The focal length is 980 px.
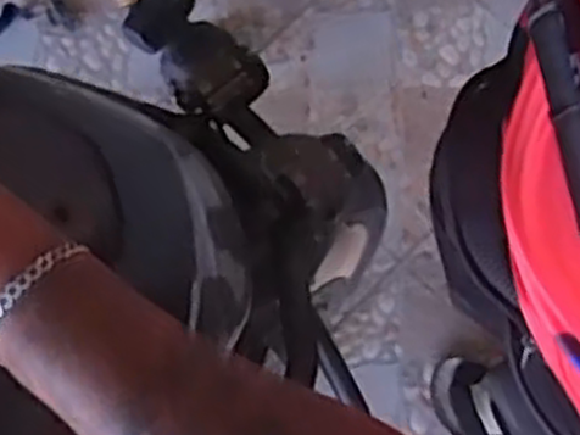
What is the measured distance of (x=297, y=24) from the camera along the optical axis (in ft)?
5.178

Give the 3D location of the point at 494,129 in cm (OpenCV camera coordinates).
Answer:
(12.8, -5.5, 60.8)

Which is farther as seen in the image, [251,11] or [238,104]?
[251,11]

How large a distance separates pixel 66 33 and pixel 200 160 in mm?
904

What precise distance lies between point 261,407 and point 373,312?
107.0 centimetres

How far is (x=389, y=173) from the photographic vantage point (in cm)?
148.2

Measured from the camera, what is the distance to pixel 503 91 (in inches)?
24.05

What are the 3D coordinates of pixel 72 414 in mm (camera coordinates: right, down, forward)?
(-84, 77, 397)

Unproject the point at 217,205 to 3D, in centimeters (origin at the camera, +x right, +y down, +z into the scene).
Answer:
(-5.6, -1.0, 78.3)

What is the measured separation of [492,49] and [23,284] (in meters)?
1.269

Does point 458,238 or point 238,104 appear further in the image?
point 238,104

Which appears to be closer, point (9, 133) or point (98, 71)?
point (9, 133)

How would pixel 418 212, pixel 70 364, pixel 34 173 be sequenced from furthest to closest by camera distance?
pixel 418 212
pixel 34 173
pixel 70 364

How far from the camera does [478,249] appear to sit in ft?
1.991

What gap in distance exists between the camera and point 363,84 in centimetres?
154.2

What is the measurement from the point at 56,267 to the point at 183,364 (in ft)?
0.217

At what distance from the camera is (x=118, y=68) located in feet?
5.260

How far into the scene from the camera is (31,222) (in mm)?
419

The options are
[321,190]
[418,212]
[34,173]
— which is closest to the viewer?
[34,173]

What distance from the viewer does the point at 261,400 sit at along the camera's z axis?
386 mm

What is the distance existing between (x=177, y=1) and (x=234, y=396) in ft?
3.460

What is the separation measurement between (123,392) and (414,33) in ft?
4.144

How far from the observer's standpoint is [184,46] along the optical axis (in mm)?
1485
